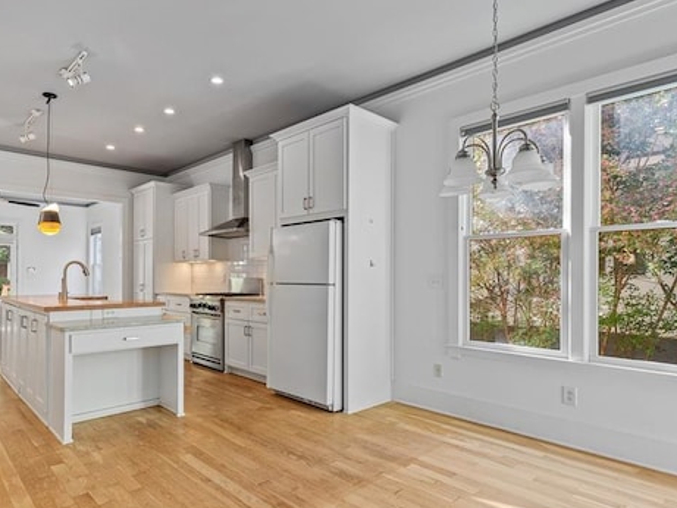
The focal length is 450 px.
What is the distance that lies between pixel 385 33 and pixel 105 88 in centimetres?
259

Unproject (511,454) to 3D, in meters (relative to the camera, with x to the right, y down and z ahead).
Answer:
(1.12, 1.32, 2.99)

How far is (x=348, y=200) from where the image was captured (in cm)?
381

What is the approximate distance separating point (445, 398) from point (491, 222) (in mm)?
1493

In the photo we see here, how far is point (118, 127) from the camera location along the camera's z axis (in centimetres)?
505

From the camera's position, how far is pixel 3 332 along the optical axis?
14.7ft

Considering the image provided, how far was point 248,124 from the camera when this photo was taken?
16.8ft

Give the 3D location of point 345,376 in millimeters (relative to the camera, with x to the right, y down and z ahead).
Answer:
(51, 1052, 3785)

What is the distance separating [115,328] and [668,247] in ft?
12.1

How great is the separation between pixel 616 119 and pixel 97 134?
5224 mm

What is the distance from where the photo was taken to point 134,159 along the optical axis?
6.50 meters

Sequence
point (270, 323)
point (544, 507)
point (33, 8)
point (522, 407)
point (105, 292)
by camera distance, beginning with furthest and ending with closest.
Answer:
point (105, 292) > point (270, 323) > point (522, 407) > point (33, 8) > point (544, 507)

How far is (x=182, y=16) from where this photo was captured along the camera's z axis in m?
2.99

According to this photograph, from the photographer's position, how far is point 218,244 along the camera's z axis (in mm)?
6122

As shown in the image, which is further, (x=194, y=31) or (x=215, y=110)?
(x=215, y=110)

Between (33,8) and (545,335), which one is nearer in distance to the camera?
(33,8)

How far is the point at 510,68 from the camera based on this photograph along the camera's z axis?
362cm

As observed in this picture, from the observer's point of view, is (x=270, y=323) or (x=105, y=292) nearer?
(x=270, y=323)

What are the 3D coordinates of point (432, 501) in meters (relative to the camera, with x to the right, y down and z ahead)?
(0.48, 1.29, 2.32)

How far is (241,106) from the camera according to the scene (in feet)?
15.1

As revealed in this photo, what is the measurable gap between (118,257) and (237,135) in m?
5.51

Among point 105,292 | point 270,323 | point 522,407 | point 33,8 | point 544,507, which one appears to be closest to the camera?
point 544,507

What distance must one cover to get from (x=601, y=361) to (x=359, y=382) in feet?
5.76
